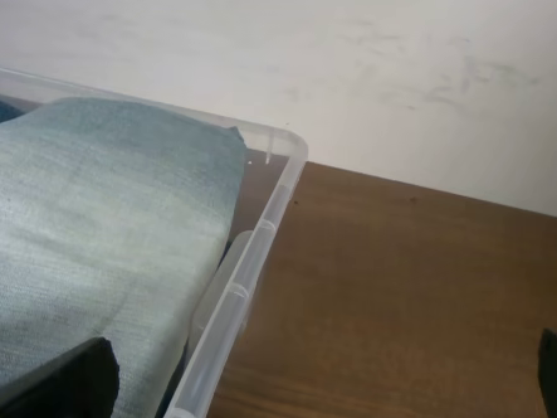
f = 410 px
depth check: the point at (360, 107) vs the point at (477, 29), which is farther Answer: the point at (360, 107)
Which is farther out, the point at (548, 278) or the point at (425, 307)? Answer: That's the point at (548, 278).
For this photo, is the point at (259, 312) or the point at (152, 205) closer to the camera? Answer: The closer one is the point at (152, 205).
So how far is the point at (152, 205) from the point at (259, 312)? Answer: I get 15.2 centimeters.
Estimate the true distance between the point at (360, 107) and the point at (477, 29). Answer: I'd say 17.6 centimeters.
